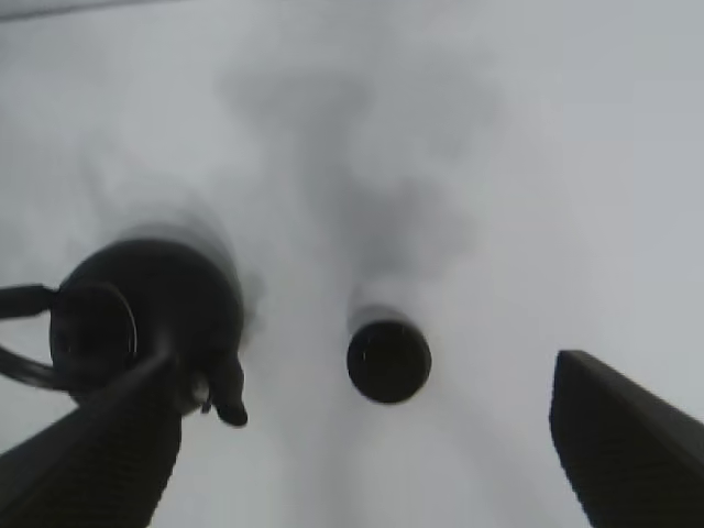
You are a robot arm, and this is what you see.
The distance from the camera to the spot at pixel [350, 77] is 11.9in.
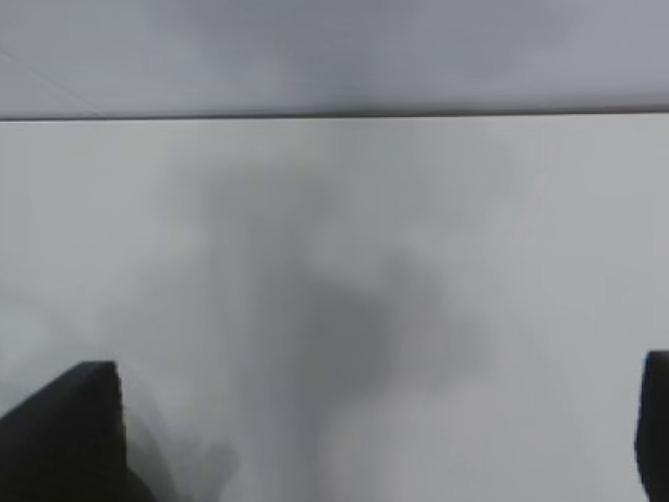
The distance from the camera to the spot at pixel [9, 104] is 19.8in.
